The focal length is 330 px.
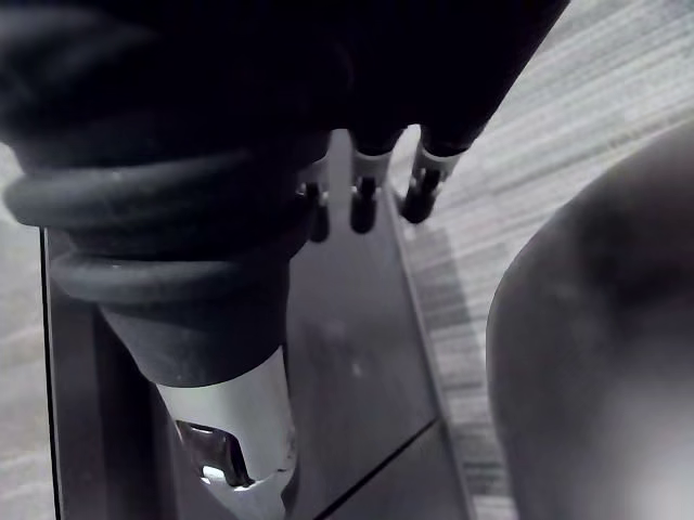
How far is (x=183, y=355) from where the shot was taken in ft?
0.214

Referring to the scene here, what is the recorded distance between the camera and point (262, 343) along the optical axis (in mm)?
73

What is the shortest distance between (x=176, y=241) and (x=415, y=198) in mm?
150

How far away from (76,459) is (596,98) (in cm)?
72.1

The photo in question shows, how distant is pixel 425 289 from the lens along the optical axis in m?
0.661

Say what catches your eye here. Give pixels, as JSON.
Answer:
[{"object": "dark cabinet", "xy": [348, 369]}]

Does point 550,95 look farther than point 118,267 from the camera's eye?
Yes

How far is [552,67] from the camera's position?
549 millimetres

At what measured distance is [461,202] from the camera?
628 millimetres

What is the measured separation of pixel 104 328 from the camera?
150mm

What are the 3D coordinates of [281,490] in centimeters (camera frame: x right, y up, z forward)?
(-1.6, -5.9, 8.8)

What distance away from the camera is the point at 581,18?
1.726 ft

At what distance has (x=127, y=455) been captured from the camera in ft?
0.467

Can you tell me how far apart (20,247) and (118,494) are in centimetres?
11.1

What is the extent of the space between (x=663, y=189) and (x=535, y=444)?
139mm

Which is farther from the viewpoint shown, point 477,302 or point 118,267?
point 477,302

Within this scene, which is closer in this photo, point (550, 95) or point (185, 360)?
point (185, 360)

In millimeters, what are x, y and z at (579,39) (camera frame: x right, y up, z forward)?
(389, 380, 527)
